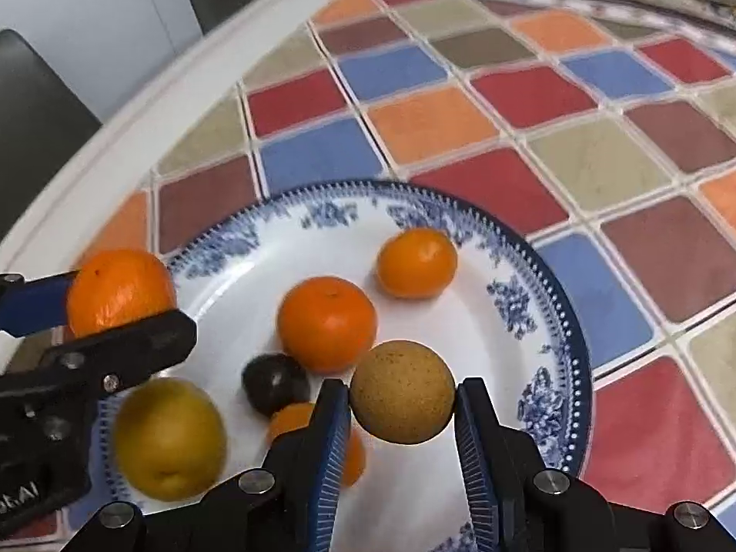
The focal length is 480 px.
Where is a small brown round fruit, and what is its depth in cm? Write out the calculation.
Location: (401, 383)
Edges: (351, 392), (454, 392)
Size in pixels = 454 - 351 = 103 px
Real size ≈ 2.6 cm
Distance = focal length · real size / size in pixels = 480 · 2.6 / 103 = 12.1 cm
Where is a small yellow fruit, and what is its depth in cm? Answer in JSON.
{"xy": [170, 446], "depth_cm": 14.5}
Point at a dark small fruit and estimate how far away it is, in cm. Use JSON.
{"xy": [272, 379], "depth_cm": 17.4}
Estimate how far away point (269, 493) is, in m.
0.072
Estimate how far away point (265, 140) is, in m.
0.305
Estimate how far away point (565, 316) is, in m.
0.186
